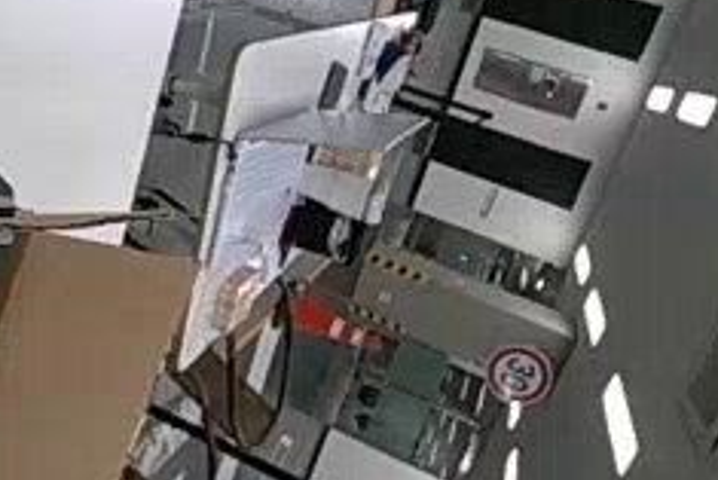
### What would you say the width of the round sign is, in metres?
Something like 0.42 m.

